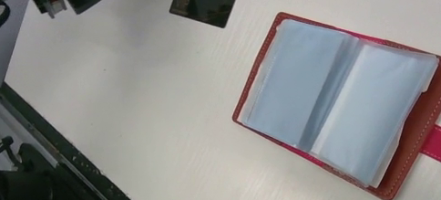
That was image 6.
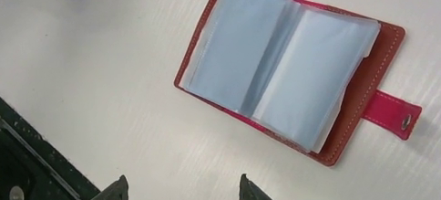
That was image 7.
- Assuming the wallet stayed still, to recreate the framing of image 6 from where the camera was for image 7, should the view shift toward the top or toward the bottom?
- Toward the top
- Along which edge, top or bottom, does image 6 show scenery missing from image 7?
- Top
